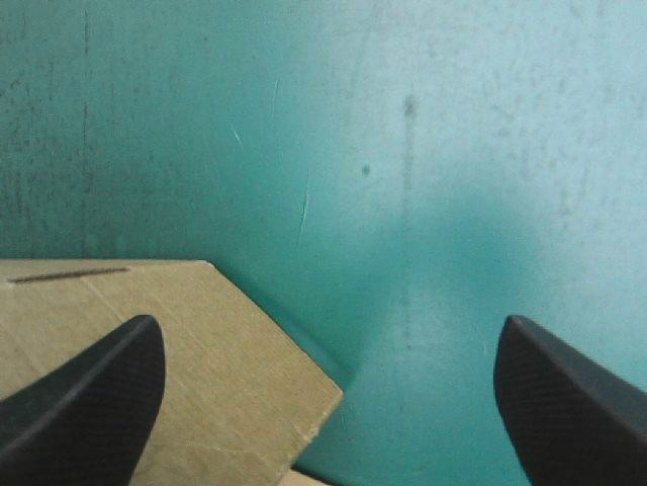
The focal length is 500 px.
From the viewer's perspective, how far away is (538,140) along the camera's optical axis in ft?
0.755

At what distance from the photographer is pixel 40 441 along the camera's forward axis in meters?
0.073

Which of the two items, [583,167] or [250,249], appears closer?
[583,167]

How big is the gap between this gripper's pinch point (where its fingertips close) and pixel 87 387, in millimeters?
55

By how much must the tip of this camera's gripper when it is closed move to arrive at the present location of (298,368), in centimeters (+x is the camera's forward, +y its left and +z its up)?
(12.5, 1.3, -4.1)

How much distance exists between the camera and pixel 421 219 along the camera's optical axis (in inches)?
9.78

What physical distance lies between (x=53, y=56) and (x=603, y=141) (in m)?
0.308

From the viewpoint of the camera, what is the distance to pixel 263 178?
273mm

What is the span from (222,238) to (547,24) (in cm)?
19.3

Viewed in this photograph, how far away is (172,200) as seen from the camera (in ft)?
0.952

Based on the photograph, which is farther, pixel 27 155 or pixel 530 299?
pixel 27 155

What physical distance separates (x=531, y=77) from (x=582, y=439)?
183 mm

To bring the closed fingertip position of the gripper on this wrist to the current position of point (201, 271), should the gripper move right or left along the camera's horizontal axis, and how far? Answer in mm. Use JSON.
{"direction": "left", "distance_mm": 65}

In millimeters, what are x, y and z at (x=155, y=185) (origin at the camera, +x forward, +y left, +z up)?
(293, 98, 20)

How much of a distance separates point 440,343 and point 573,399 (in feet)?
0.539

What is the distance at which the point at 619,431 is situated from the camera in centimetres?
7.5

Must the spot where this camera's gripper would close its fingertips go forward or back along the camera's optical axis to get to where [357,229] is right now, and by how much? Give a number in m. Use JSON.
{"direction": "forward", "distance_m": 0.136}

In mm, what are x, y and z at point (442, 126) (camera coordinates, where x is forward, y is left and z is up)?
(242, -58, 45)

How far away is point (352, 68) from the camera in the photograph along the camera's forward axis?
254mm

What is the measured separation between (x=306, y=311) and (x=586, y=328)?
13.5 cm

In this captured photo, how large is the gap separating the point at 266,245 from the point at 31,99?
0.180m

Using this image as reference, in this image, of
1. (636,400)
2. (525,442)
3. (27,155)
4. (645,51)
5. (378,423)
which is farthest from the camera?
(27,155)

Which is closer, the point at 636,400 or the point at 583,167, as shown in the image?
the point at 636,400

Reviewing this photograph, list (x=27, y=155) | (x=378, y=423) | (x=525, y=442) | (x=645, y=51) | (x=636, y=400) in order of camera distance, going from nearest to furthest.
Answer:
1. (x=636, y=400)
2. (x=525, y=442)
3. (x=645, y=51)
4. (x=378, y=423)
5. (x=27, y=155)

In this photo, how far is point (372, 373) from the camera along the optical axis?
26.1 centimetres

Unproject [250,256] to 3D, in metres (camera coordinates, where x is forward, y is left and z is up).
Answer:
(0.278, 0.040, -0.021)

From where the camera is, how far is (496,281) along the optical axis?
9.43 inches
